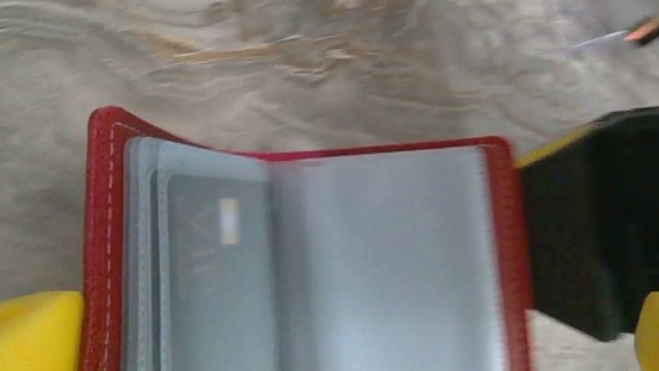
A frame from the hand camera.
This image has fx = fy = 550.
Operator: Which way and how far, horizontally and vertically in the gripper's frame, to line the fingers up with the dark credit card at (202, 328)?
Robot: To center the dark credit card at (202, 328) on the tool axis, the gripper moves 3.7 centimeters left and 2.7 centimeters down.
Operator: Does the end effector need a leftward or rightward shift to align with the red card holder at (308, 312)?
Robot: Pretty sure it's left.
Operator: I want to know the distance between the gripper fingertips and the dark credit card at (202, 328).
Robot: That's about 5.1 centimeters.
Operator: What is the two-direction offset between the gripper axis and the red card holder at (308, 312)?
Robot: Aligning the claw with the red card holder at (308, 312) in the tool frame takes 1.6 centimeters left and 4.9 centimeters down.
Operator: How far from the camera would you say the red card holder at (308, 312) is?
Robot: The camera is 16.0 centimeters from the red card holder at (308, 312).
